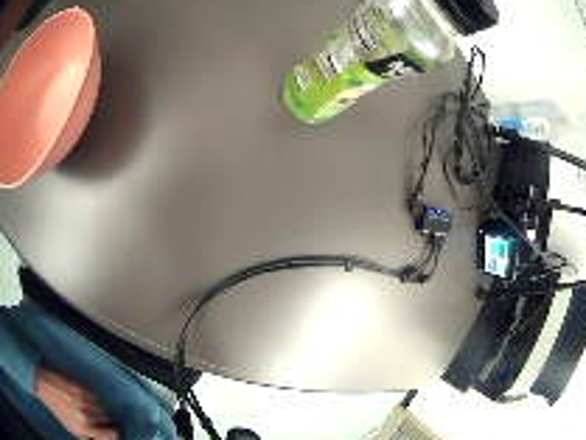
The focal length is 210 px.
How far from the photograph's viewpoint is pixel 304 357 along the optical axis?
27.2 cm

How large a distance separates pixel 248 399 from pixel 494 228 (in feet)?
4.999

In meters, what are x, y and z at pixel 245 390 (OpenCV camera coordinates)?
(-0.322, 1.040, 1.063)

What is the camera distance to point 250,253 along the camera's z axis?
0.227 meters

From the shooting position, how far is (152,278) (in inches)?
7.68

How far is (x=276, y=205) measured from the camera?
0.228m

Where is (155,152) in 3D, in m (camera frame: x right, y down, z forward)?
(-0.131, -0.062, 0.177)

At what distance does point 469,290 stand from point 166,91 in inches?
26.65

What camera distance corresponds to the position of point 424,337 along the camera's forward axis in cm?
36.1

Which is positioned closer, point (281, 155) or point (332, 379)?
point (281, 155)

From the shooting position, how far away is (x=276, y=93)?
0.207m

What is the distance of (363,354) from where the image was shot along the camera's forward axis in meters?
0.308

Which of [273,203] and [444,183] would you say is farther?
[444,183]

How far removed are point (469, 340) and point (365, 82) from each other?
91.6cm

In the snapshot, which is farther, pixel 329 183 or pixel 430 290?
pixel 430 290

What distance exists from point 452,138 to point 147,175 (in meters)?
0.470

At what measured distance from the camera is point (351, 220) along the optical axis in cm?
26.4

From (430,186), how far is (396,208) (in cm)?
9.0

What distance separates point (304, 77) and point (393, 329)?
0.395 metres

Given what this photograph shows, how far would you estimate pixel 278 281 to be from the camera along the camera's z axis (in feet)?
0.804

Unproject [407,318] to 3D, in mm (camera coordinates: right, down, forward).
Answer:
(206, 183, 331)
